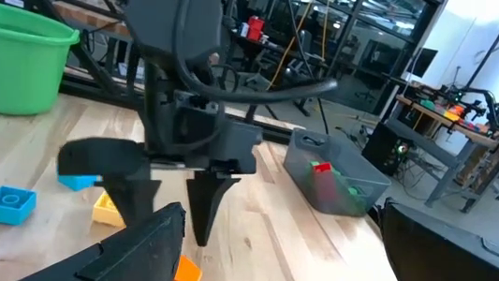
Q1. Looking at the image, is the blue brick seen at [10, 204] situated on the gripper's left or right? Reply in plain English.
A1. Left.

Q2. Robot, how far forward along the tool axis is the blue brick seen at [10, 204] from your fingertips? Reply in plain English.
A2. Something like 16.6 centimeters.

